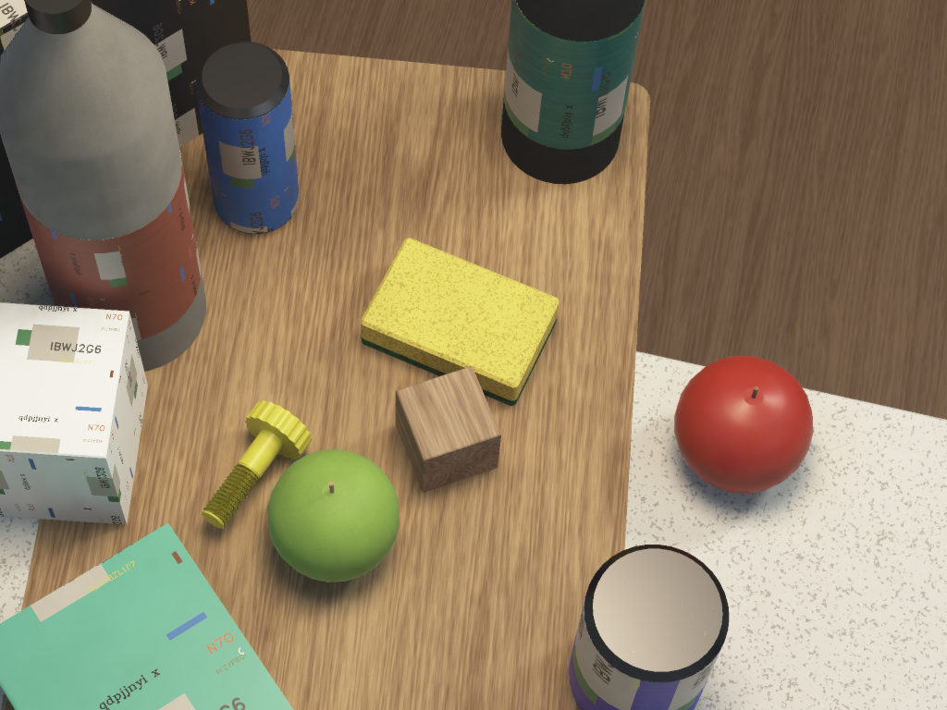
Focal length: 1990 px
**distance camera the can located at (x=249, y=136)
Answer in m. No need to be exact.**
1.13

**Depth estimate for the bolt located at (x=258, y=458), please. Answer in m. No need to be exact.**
1.13

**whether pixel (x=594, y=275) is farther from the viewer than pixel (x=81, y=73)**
Yes

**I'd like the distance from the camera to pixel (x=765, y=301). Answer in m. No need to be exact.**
2.01

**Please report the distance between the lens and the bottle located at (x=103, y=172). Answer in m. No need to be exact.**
0.99

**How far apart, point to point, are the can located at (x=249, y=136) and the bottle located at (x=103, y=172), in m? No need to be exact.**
0.15

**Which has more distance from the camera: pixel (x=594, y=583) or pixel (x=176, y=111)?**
pixel (x=176, y=111)

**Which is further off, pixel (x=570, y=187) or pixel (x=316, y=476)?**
pixel (x=570, y=187)

